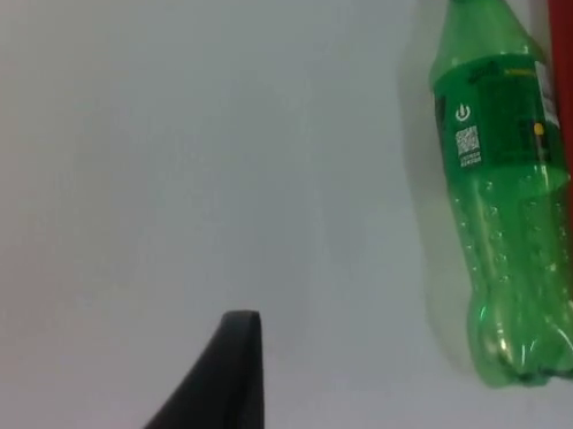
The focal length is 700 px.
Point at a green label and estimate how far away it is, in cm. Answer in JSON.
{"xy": [495, 101], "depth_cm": 35.0}
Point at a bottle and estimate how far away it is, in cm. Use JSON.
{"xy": [533, 319], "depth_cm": 32.2}
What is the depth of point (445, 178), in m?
0.37
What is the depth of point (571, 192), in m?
0.38
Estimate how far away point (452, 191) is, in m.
0.36
